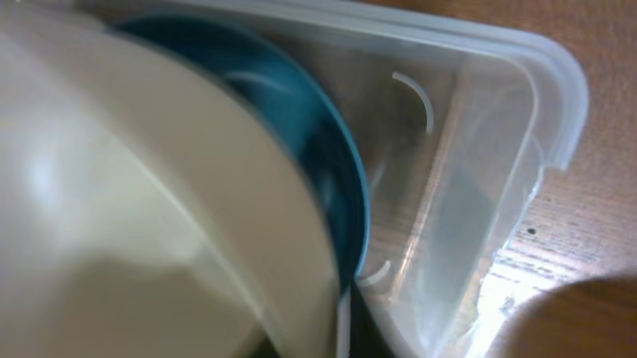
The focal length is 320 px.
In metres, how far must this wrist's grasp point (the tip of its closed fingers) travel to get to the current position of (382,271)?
0.138

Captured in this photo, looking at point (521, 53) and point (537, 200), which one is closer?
point (521, 53)

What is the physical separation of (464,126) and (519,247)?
83 millimetres

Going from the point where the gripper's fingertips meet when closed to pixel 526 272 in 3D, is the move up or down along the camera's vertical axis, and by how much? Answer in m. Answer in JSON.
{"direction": "down", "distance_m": 0.024}

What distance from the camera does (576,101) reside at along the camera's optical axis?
6.34 inches

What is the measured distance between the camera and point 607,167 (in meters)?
0.167

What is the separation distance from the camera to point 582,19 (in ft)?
0.491

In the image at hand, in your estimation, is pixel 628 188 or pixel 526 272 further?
pixel 526 272

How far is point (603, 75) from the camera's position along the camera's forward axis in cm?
15.5

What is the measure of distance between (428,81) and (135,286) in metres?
0.172

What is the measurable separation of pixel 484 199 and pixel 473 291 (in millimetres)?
66

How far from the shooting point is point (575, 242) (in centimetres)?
18.4

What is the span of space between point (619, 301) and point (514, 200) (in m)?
0.089

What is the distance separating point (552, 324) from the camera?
0.673 feet

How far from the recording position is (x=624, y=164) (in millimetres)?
165

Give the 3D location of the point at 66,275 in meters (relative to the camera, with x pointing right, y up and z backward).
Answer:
(-0.102, -0.040, -0.131)

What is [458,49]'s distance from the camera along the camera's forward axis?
0.542 ft

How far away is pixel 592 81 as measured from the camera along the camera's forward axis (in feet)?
0.514

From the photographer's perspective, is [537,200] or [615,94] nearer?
[615,94]

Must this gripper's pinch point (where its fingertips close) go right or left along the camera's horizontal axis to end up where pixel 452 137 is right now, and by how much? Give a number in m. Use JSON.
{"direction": "right", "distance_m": 0.077}

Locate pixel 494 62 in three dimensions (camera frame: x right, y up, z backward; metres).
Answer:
(0.091, 0.059, -0.164)

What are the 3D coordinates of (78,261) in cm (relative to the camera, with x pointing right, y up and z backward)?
(-9.7, -3.4, -13.1)

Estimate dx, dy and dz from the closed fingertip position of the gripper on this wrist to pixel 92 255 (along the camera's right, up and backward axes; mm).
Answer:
(-91, 3, -36)

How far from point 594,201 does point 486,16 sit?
0.381 feet
